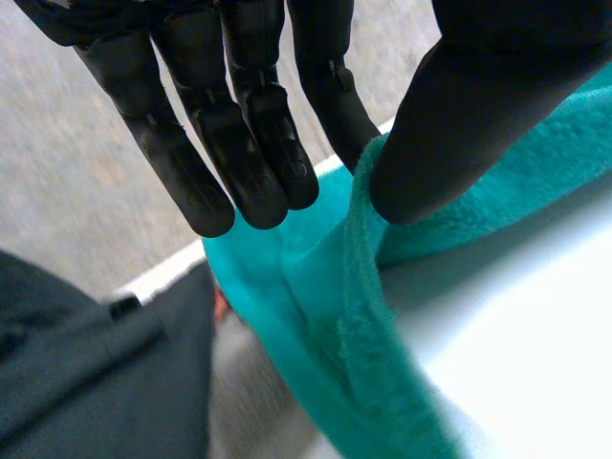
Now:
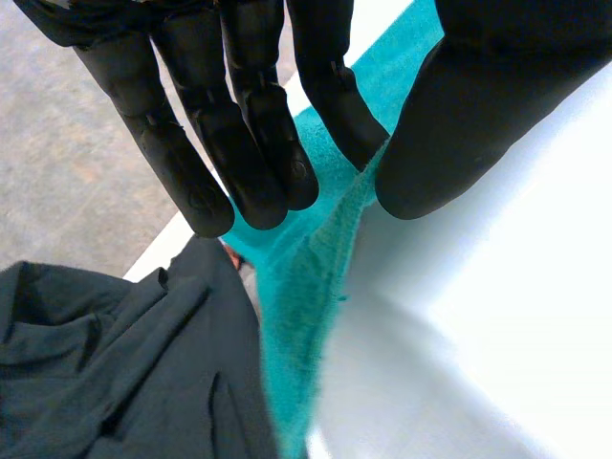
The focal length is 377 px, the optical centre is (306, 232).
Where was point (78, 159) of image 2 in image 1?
[104, 158]
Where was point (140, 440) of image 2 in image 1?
out of view
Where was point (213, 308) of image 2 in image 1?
[154, 362]
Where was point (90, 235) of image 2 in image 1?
[85, 242]
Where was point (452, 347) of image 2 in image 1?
out of view
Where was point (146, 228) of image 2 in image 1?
[148, 252]
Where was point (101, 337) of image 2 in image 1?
[12, 358]
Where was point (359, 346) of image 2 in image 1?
out of view
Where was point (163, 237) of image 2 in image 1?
[162, 269]
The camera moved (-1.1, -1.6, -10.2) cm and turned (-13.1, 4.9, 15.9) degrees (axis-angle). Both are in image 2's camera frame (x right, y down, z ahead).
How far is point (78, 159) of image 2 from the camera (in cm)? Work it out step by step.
Match in image 1: (104, 158)
Lens distortion: small
Without the rotation = (104, 158) rotated by (13.1, -4.9, -15.9) degrees = (20, 129)
Parallax in x = 20 − 78 = -58 px
Pixels from centre = 20 − 306 = -286 px
Depth = (focal length × move right − pixels from centre × move ahead) ÷ parallax = (377 × (-1.1) − (-286) × (-10.2)) ÷ (-58) = (-414.7 − 2917.2) ÷ (-58) = -3331.9 ÷ (-58) = 57.4 cm
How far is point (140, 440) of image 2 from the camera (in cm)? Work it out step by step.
Match in image 1: out of view, so can't triangulate
Depth ≈ 27.7 cm
